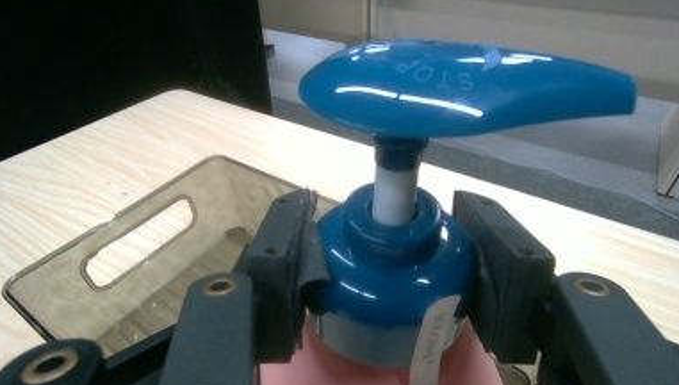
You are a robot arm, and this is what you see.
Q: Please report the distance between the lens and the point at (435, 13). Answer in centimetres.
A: 147.1 centimetres, roughly.
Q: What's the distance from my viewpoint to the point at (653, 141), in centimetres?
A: Somewhere near 169.1 centimetres.
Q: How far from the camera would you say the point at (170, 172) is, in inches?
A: Roughly 16.8 inches.
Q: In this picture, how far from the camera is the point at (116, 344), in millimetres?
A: I'd estimate 261 millimetres.
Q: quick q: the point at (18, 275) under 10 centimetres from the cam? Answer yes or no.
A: No
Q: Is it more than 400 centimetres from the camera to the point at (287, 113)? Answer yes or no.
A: No
